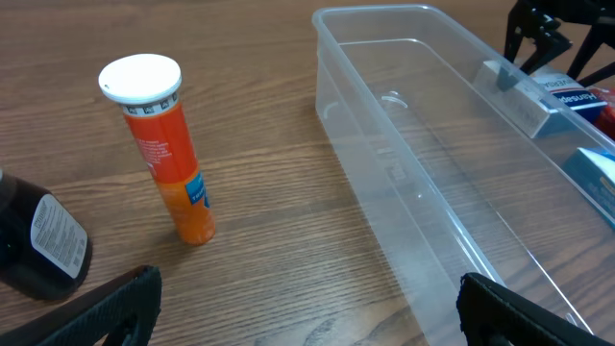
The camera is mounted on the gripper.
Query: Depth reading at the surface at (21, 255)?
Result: ~6.3 inches
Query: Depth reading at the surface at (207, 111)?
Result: ~13.0 inches
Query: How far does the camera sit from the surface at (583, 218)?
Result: ~8.2 inches
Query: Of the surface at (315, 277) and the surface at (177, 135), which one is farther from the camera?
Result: the surface at (315, 277)
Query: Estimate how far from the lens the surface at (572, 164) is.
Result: ~8.1 inches
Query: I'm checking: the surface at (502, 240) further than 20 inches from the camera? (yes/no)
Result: no
